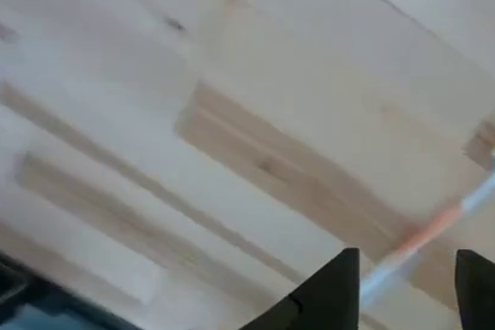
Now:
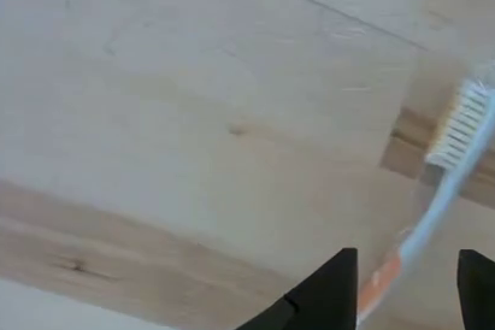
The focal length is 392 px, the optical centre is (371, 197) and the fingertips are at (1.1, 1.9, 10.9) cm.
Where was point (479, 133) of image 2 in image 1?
out of view
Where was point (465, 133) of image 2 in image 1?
out of view
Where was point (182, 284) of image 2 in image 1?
[325, 196]
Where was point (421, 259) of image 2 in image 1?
[472, 211]
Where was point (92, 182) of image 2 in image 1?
[293, 120]
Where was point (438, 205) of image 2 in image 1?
[491, 183]
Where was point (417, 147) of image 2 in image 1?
[486, 145]
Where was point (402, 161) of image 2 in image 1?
[475, 151]
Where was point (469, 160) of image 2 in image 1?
out of view
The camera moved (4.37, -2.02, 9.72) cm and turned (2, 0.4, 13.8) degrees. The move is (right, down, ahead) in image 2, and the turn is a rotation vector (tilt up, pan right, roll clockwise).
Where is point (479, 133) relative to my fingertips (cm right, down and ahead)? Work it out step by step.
Same point in image 1: out of view, so can't triangulate
Estimated depth ≈ 13.1 cm
Right of the camera = (x − centre x) × depth ÷ focal length = (479 − 371) × 13.1 ÷ 392 = 3.6 cm
Down from the camera = (y − centre y) × depth ÷ focal length = (133 − 197) × 13.1 ÷ 392 = -2.1 cm
Offset = (right, down, depth) − fingertips = (3.6, -2.1, 13.1) − (1.1, 1.9, 10.9) = (2.5, -4.0, 2.2) cm
Is that point where the fingertips would close? no
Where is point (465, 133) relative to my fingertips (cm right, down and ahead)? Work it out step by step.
Same point in image 1: out of view, so can't triangulate
Estimated depth ≈ 13.3 cm
Right of the camera = (x − centre x) × depth ÷ focal length = (465 − 371) × 13.3 ÷ 392 = 3.2 cm
Down from the camera = (y − centre y) × depth ÷ focal length = (133 − 197) × 13.3 ÷ 392 = -2.2 cm
Offset = (right, down, depth) − fingertips = (3.2, -2.2, 13.3) − (1.1, 1.9, 10.9) = (2.1, -4.1, 2.4) cm
Is that point where the fingertips would close? no
